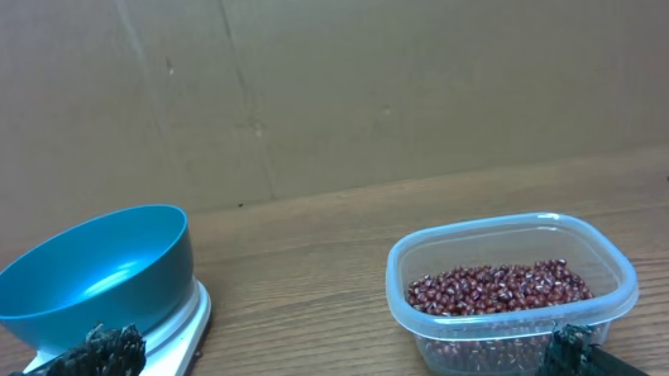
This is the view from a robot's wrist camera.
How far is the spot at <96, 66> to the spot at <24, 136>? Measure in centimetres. 17.7 centimetres
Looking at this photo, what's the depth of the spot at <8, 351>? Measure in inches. 17.1 inches
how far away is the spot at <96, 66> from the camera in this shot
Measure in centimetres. 59.1 centimetres
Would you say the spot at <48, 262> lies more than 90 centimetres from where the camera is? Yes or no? no
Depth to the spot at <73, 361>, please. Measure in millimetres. 73 millimetres
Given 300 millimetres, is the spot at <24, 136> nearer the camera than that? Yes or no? no
